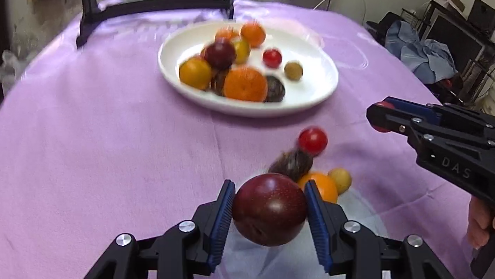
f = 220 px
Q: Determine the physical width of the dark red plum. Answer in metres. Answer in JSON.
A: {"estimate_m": 0.038}
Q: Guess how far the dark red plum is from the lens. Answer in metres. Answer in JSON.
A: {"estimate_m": 0.097}
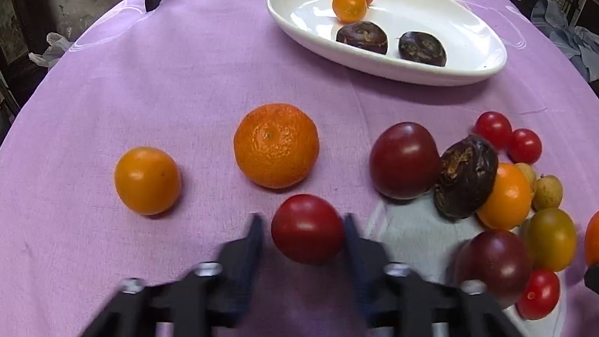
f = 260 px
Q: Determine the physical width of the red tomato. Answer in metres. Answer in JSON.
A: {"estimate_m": 0.032}
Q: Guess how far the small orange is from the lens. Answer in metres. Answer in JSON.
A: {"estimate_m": 0.109}
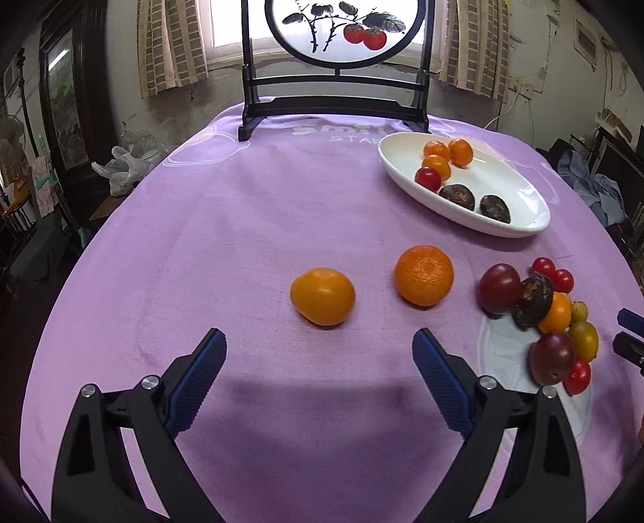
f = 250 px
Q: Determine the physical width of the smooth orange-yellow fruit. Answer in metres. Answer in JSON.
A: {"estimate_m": 0.039}
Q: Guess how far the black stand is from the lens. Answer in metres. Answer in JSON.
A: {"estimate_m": 0.416}
